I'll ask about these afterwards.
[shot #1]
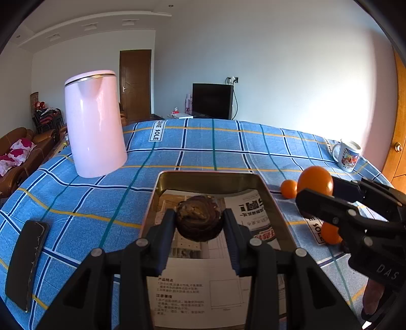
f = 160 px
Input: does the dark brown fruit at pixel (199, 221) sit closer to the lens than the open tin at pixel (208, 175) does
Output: Yes
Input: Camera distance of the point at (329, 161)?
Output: 0.405 m or so.
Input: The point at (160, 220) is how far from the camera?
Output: 0.199 m, roughly.
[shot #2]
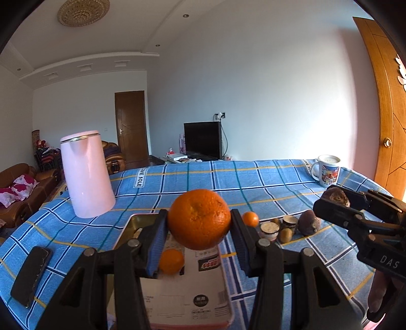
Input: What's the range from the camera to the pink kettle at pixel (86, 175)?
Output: Close to 0.305 m.
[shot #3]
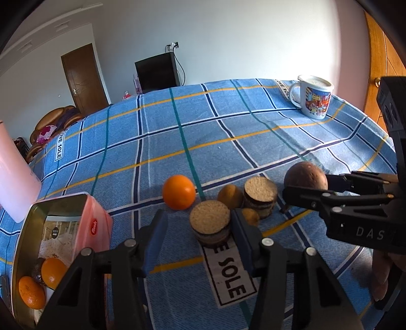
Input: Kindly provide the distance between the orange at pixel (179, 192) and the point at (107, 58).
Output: Close to 3.806 m.
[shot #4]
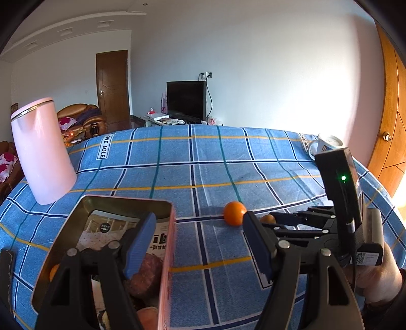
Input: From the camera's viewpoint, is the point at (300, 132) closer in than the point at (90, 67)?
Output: Yes
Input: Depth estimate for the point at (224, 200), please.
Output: 0.263 m or so.
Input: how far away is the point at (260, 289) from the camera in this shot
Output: 0.131 m from the camera.
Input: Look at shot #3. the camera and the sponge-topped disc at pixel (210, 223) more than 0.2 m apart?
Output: No
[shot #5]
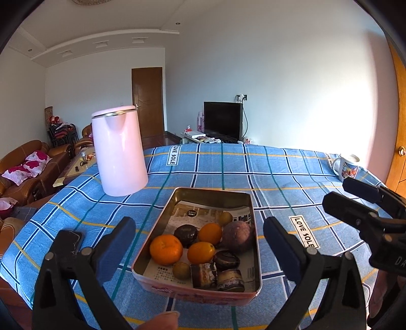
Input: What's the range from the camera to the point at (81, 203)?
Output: I'd say 0.300 m.
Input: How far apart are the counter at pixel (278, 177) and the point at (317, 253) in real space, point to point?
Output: About 0.415 m.
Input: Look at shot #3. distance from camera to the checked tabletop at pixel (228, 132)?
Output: Somewhere near 0.256 m.
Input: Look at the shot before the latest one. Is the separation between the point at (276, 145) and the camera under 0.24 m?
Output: No
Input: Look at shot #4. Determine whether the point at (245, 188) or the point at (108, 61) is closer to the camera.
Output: I'd say the point at (245, 188).
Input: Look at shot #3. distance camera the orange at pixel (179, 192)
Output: Close to 0.147 m.
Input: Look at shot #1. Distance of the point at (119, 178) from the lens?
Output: Somewhere near 0.275 m.
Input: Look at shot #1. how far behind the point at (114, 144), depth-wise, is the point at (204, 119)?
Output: My estimate is 0.155 m.
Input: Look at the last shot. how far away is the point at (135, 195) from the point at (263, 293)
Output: roughly 0.337 m
